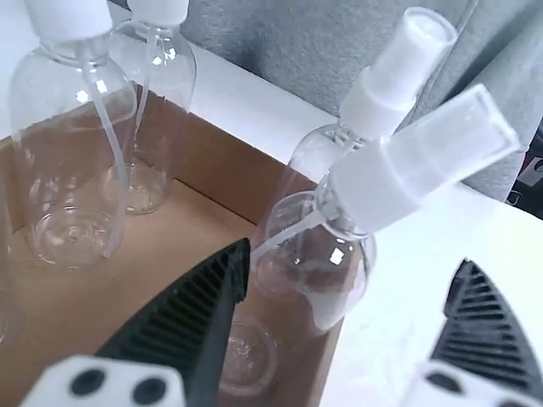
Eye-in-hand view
Query: Which one is more distant from the lens: the point at (475, 62) or the box wall near (212, 165)?
Result: The point at (475, 62).
Query: Which one is more distant from the lens: the point at (501, 354) or the point at (336, 94)?
Result: The point at (336, 94).
Query: Which one is more distant from the lens: the point at (517, 301) or the point at (286, 21)?
Result: The point at (286, 21).
Query: Which one is more distant from the lens: the point at (90, 388) or the grey cloth near (338, 52)?
Result: The grey cloth near (338, 52).
